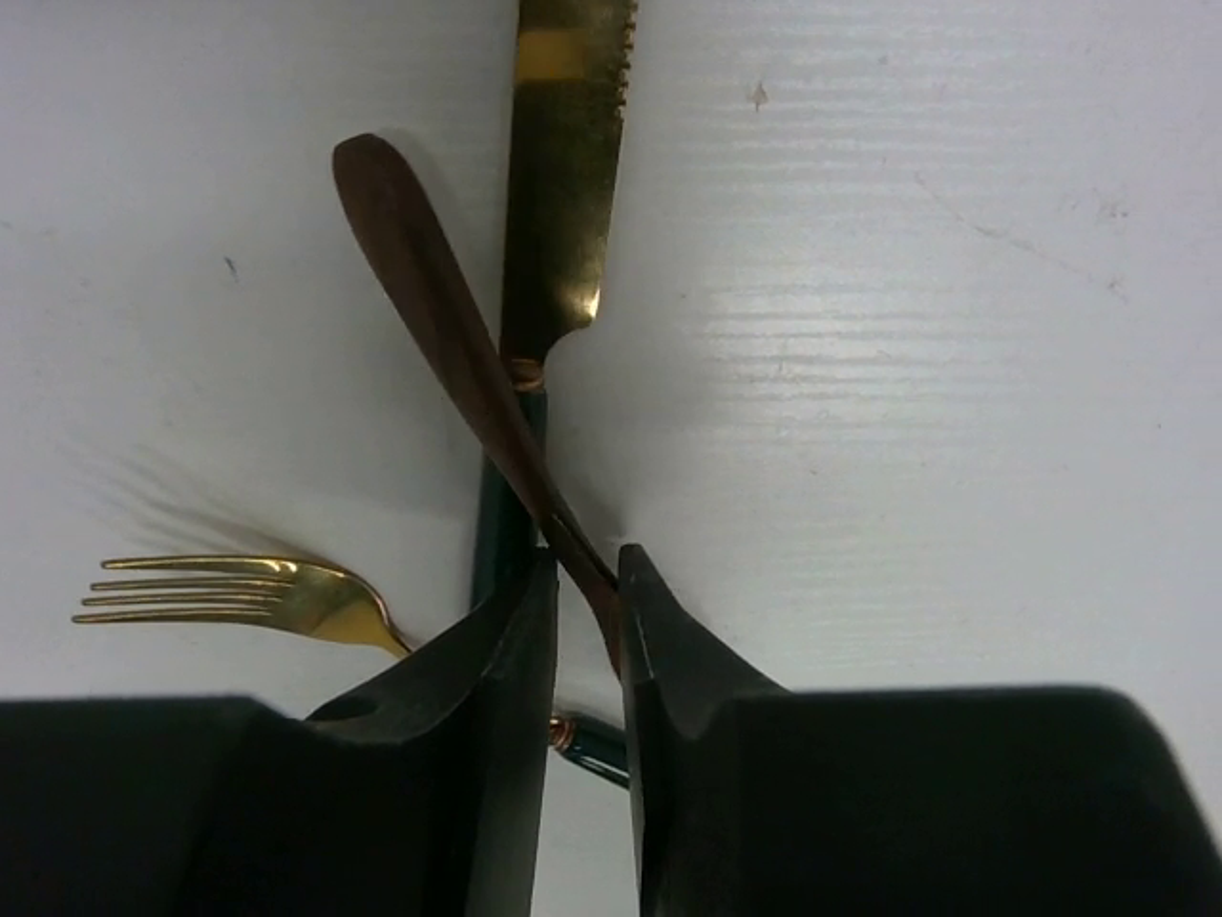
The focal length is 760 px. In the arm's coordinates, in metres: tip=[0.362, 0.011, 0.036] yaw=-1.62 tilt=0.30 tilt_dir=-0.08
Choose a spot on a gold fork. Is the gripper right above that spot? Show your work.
Gold fork: pixel (319, 600)
Spot straight below the gripper: (588, 561)
Gap right in the picture ~ -0.058 m
Gap up in the picture ~ -0.015 m
Picture right, in the arm's axes = (cos(yaw), sin(yaw)) = (cos(-1.62), sin(-1.62)) = (-0.049, -0.999)
Picture up, in the arm's axes = (-sin(yaw), cos(yaw)) = (0.999, -0.049)
Move = gap right * picture right + gap up * picture up = -0.058 * (-0.049, -0.999) + (-0.015) * (0.999, -0.049) = (-0.012, 0.059) m
Target = tip + move = (0.362, 0.011) + (-0.012, 0.059) = (0.350, 0.070) m
Length of the move = sqrt((-0.012)**2 + 0.059**2) = 0.060 m
Lined up (within 0.02 m)? 0.060 >= 0.02, so no
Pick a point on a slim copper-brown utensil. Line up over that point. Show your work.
Slim copper-brown utensil: pixel (392, 218)
Spot straight below the gripper: (588, 561)
Gap right in the picture ~ -0.027 m
Gap up in the picture ~ 0.067 m
Picture right, in the arm's axes = (cos(yaw), sin(yaw)) = (cos(-1.62), sin(-1.62)) = (-0.049, -0.999)
Picture up, in the arm's axes = (-sin(yaw), cos(yaw)) = (0.999, -0.049)
Move = gap right * picture right + gap up * picture up = -0.027 * (-0.049, -0.999) + 0.067 * (0.999, -0.049) = (0.068, 0.024) m
Target = tip + move = (0.362, 0.011) + (0.068, 0.024) = (0.430, 0.035) m
Length of the move = sqrt(0.068**2 + 0.024**2) = 0.072 m
Already lined up (within 0.02 m)? 0.072 >= 0.02, so no
